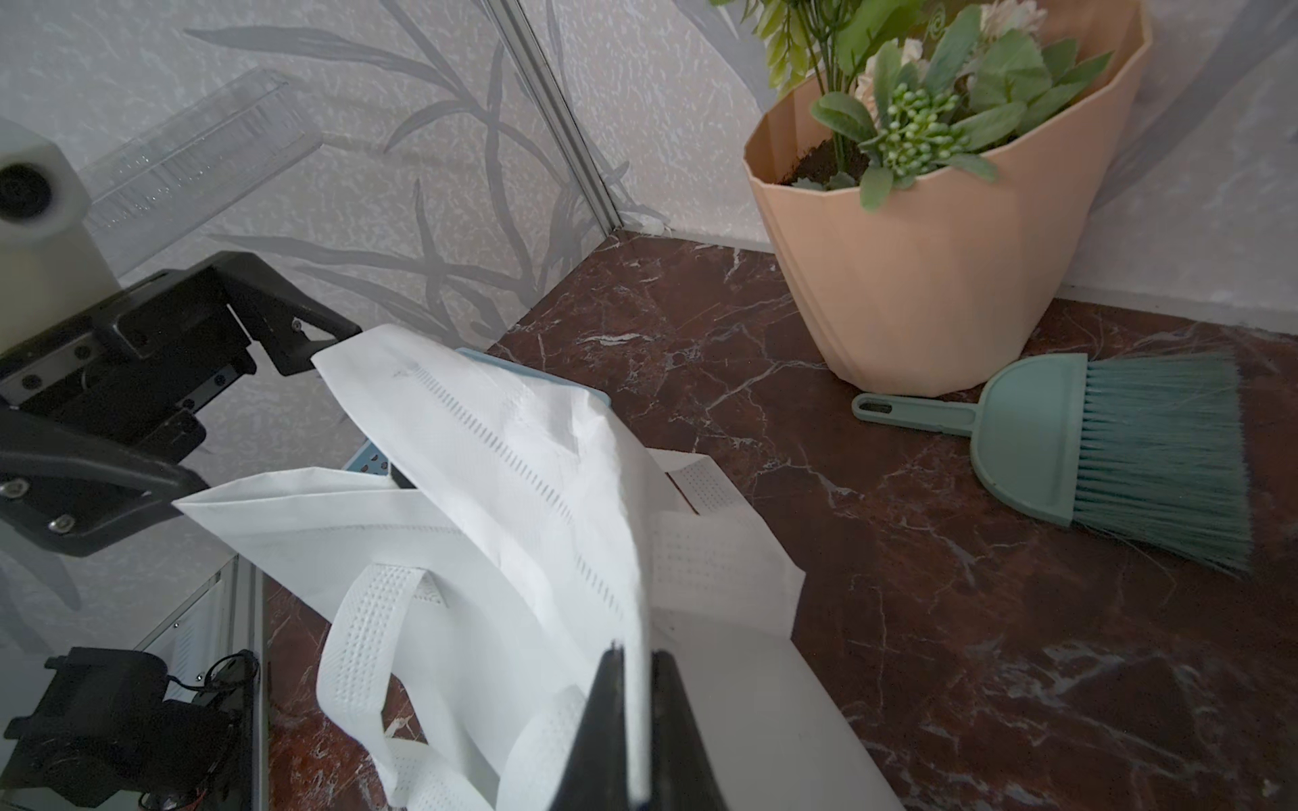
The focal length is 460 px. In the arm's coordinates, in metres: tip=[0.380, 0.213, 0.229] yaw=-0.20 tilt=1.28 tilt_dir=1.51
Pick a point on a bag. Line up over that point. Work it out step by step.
Bag: at (543, 485)
Spot straight below the gripper: (637, 669)
Error right in the image ≈ -0.024 m
Error up in the image ≈ 0.045 m
Image right, in the arm's axes = (cos(yaw), sin(yaw)) = (cos(-0.20), sin(-0.20)) = (0.980, -0.199)
Image up, in the arm's axes = (-sin(yaw), cos(yaw)) = (0.199, 0.980)
Move = error right × image right + error up × image up = -0.024 × (0.980, -0.199) + 0.045 × (0.199, 0.980) = (-0.015, 0.049) m
New position = tip + move = (0.380, 0.213) + (-0.015, 0.049) = (0.365, 0.262) m
Distance to move = √((-0.015)² + 0.049²) = 0.051 m
Lined up to begin with (within 0.02 m)? 0.051 ≥ 0.02, so no
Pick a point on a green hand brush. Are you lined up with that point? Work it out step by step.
Green hand brush: at (1106, 446)
Spot straight below the gripper: (637, 669)
Error right in the image ≈ 0.210 m
Error up in the image ≈ 0.148 m
Image right, in the arm's axes = (cos(yaw), sin(yaw)) = (cos(-0.20), sin(-0.20)) = (0.980, -0.199)
Image up, in the arm's axes = (-sin(yaw), cos(yaw)) = (0.199, 0.980)
Move = error right × image right + error up × image up = 0.210 × (0.980, -0.199) + 0.148 × (0.199, 0.980) = (0.235, 0.103) m
New position = tip + move = (0.380, 0.213) + (0.235, 0.103) = (0.615, 0.316) m
Distance to move = √(0.235² + 0.103²) = 0.257 m
Lined up (within 0.02 m)? 0.257 ≥ 0.02, so no
